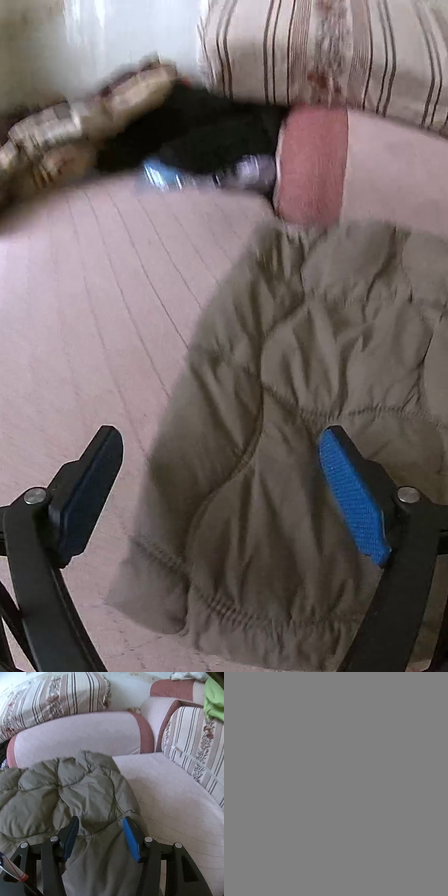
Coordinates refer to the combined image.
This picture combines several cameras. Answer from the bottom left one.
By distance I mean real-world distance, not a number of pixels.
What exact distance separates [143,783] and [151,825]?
5.67 inches

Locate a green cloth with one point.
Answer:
(218,703)

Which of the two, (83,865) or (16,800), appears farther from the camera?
(16,800)

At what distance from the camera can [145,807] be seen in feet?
0.797

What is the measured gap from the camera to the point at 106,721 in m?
0.428

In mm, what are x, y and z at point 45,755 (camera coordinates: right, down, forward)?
(-286, -132, 388)

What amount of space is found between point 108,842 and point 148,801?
18.6 centimetres

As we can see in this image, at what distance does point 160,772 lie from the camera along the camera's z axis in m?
0.375

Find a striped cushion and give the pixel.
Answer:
(206, 744)

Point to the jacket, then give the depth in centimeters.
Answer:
[54, 796], 13.7 centimeters

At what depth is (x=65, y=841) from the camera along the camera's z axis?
0.214 feet

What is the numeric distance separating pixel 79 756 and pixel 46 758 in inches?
11.69

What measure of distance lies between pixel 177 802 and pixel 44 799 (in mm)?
311

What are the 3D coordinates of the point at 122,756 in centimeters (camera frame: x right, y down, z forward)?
(5.2, -12.9, 47.5)

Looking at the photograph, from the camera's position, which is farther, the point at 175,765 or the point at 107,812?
the point at 175,765

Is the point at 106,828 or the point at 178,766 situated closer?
the point at 106,828

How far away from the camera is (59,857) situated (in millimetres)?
52

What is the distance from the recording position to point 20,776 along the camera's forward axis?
166 mm

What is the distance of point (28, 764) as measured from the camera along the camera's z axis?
14.86 inches

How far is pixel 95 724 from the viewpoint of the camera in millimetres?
415
